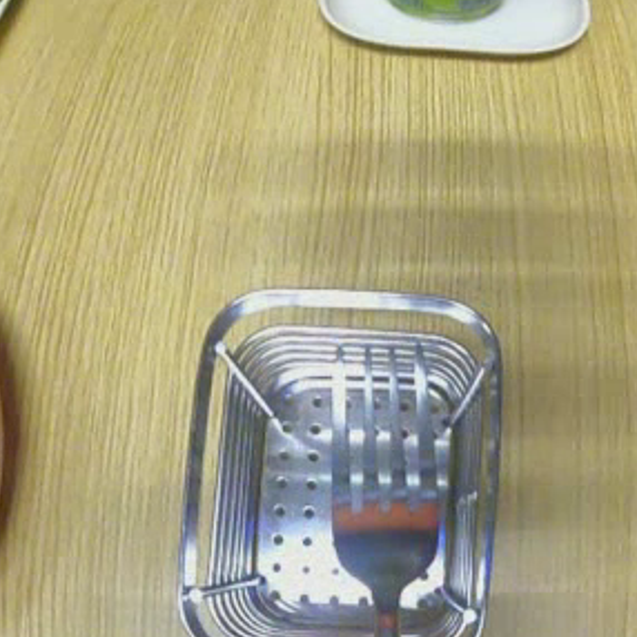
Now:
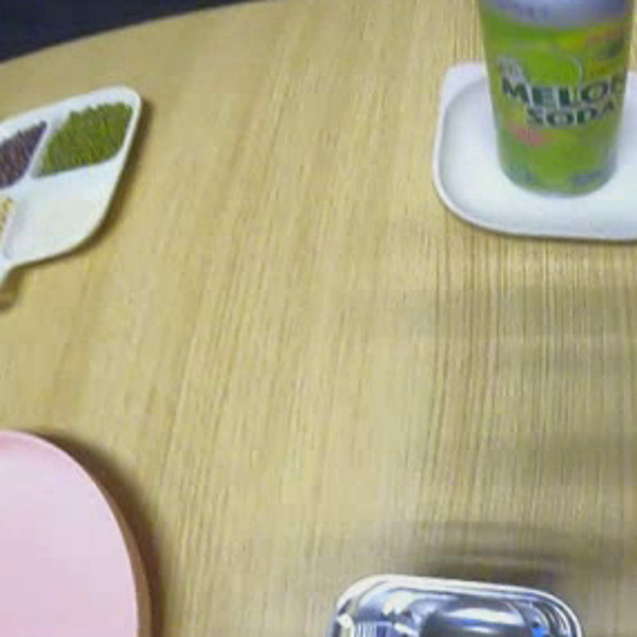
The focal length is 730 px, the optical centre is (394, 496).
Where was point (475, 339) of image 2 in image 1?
[357, 142]
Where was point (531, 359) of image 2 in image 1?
[415, 161]
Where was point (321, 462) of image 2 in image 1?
[191, 262]
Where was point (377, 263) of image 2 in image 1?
[256, 80]
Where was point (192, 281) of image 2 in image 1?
[62, 107]
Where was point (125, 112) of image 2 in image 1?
out of view
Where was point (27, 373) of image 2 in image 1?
out of view
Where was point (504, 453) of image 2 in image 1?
[389, 245]
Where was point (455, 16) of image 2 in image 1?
out of view
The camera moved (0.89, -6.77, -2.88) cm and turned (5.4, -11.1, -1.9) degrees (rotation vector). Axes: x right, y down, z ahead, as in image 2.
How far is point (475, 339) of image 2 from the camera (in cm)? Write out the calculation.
Match in image 1: (357, 142)
Lens distortion: too large to triangulate
Estimated depth: about 32.8 cm
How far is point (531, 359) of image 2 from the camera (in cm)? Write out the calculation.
Match in image 1: (415, 161)
Lens distortion: too large to triangulate
Estimated depth: about 32.0 cm
